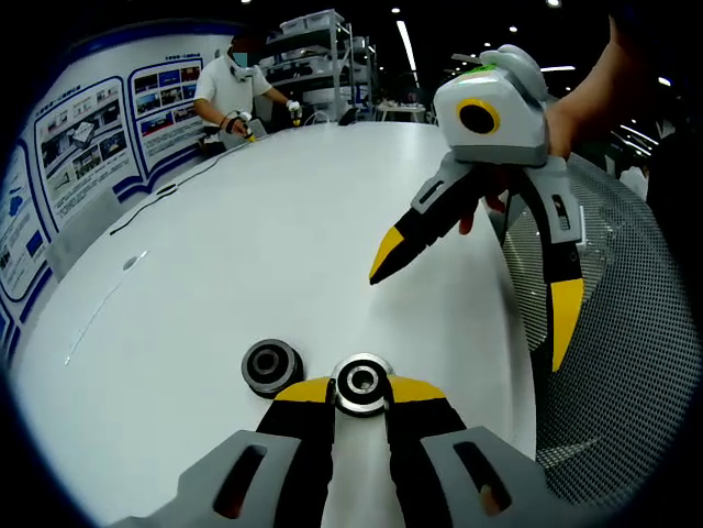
[INFO] range to the surface at (391, 382): 10 centimetres
[INFO] 3D dist the surface at (461, 138) to the surface at (392, 106): 471 centimetres
[INFO] depth at the surface at (461, 138): 13 centimetres
[INFO] the surface at (411, 75) ↔ the surface at (391, 382) distance: 563 centimetres
[INFO] straight-line distance the surface at (180, 381) to the surface at (374, 88): 403 centimetres
[INFO] measured depth of the surface at (411, 75): 361 centimetres
[INFO] the surface at (180, 381) observed depth: 14 centimetres
[INFO] larger camera distance the surface at (374, 88) or the surface at (392, 106): The surface at (392, 106)
